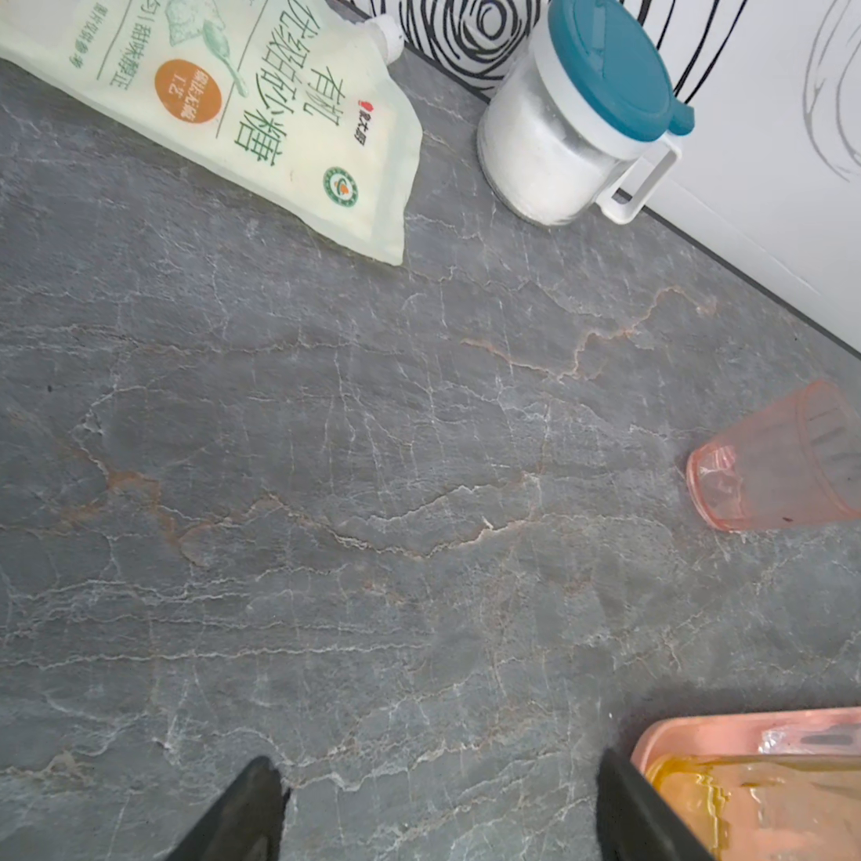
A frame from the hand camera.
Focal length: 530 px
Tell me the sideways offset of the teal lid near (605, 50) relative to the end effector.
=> right by 88 millimetres
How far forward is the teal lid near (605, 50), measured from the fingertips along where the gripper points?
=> approximately 268 millimetres
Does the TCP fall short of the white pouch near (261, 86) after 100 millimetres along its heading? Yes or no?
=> yes
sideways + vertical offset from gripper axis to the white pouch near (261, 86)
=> left by 78 millimetres, up by 129 millimetres
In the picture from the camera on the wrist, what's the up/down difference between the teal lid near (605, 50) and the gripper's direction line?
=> up by 150 millimetres
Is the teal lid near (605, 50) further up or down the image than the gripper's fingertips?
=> up
